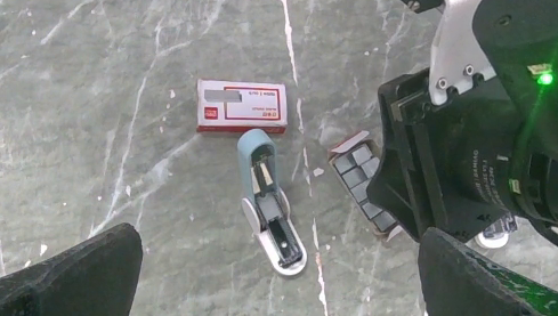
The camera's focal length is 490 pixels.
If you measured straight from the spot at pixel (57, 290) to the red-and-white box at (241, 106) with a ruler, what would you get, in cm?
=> 28.9 cm
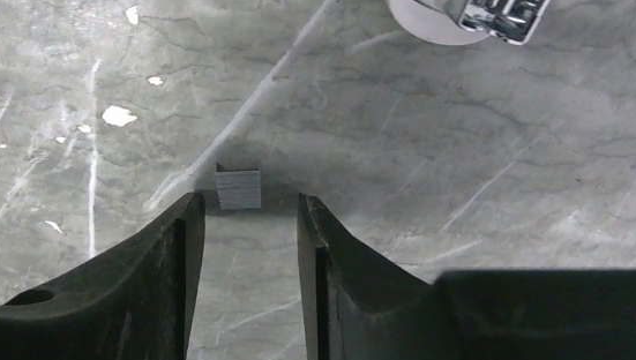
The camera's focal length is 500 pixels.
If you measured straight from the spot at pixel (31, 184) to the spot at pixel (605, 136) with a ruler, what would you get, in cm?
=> 16.8 cm
